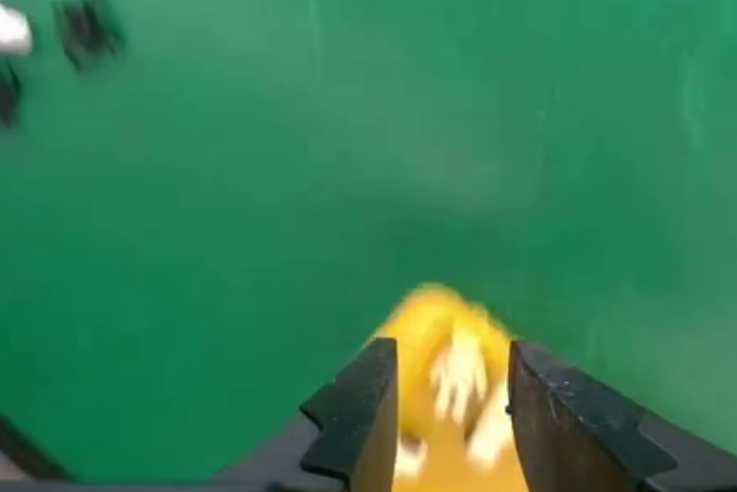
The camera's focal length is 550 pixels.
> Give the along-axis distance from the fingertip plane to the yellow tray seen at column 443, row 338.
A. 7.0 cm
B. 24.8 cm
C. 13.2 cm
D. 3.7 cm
A. 7.0 cm
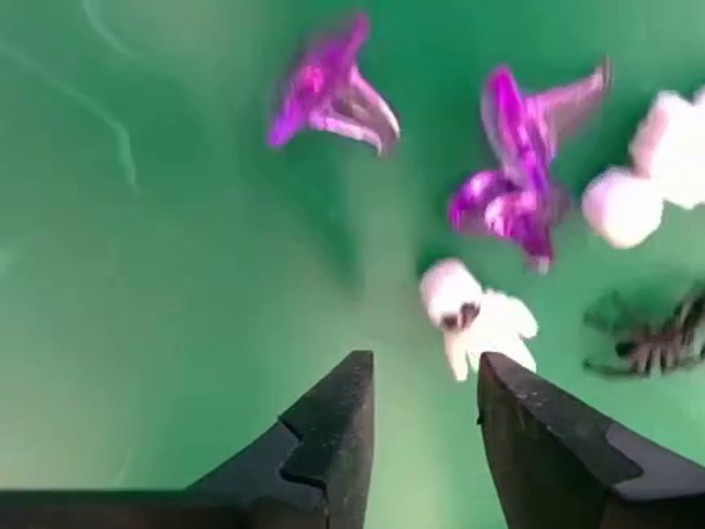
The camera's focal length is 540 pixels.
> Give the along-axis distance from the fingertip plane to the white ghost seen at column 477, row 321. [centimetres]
1.0 cm
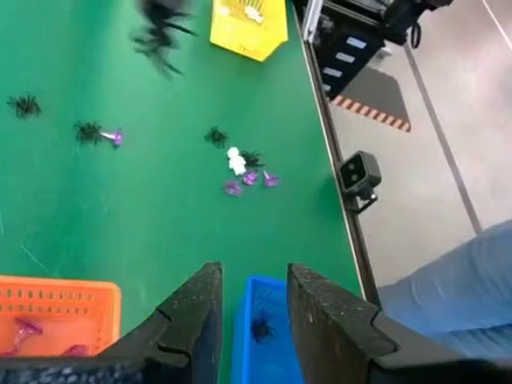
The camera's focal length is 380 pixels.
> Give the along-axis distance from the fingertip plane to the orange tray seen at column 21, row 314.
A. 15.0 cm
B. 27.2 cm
A. 15.0 cm
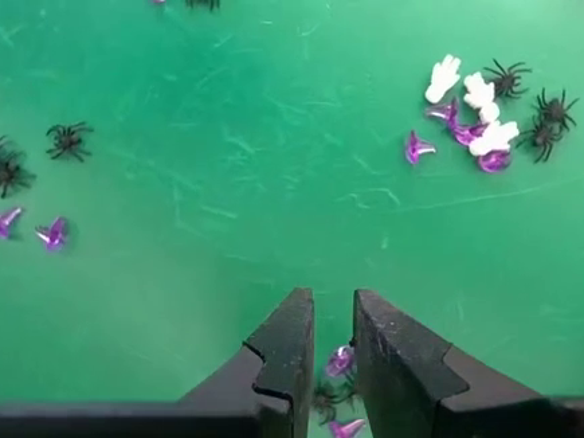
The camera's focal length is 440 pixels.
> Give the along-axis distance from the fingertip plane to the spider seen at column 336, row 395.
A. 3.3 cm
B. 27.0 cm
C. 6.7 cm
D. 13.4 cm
D. 13.4 cm
